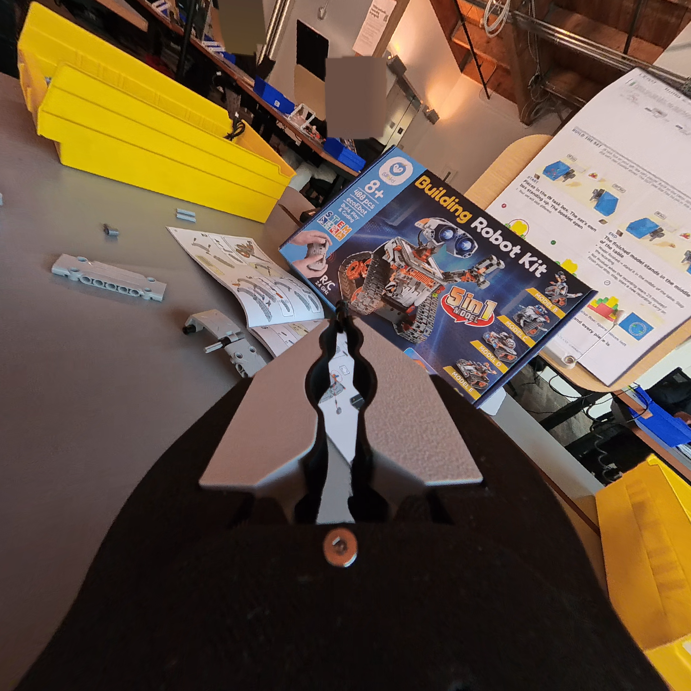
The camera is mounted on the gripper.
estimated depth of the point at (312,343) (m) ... 0.112
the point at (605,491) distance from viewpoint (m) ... 0.448
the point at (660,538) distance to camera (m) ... 0.310
